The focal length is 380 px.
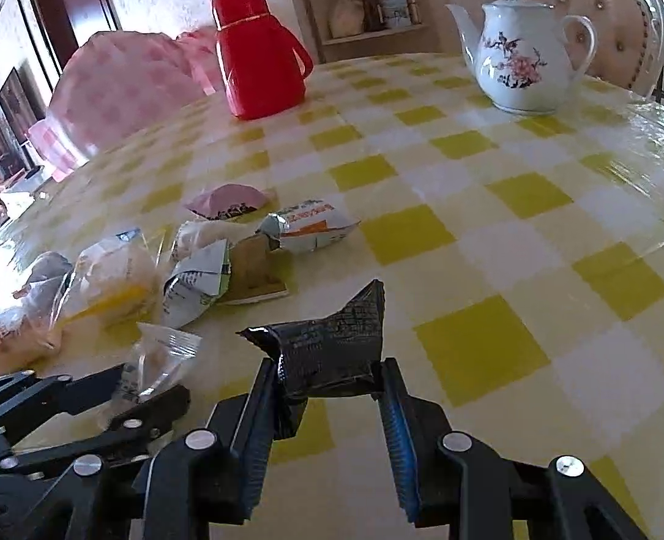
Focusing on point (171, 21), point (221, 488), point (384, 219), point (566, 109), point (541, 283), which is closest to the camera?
point (221, 488)

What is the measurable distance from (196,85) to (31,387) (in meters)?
1.283

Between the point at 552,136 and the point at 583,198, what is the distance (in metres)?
0.127

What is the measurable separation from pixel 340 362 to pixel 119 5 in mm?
1974

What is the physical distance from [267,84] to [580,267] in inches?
21.21

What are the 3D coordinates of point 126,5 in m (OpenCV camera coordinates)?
(-0.937, -1.219, 1.219)

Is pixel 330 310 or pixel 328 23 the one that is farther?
pixel 328 23

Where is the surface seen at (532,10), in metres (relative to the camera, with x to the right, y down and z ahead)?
(0.228, -0.297, 0.308)

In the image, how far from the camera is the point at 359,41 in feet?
3.614

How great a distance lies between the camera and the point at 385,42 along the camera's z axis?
1116 millimetres

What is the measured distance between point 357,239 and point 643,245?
0.218 m

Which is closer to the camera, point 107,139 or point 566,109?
point 566,109

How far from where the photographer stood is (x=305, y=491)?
14.6 cm

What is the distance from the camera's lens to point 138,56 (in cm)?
103.7

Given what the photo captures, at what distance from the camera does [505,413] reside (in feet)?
0.500

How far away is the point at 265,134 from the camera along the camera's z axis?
51.6 cm

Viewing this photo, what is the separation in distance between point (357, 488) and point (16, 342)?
285mm

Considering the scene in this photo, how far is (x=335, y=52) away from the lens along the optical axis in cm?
111.5

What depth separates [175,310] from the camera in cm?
23.2

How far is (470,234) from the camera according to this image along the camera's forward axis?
252 millimetres

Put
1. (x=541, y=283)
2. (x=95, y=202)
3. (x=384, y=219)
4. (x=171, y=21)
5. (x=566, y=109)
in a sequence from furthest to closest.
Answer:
(x=171, y=21)
(x=95, y=202)
(x=566, y=109)
(x=384, y=219)
(x=541, y=283)

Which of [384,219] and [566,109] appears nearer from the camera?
[384,219]

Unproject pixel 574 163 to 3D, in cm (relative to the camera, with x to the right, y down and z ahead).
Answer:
(23.0, -10.2, 29.5)
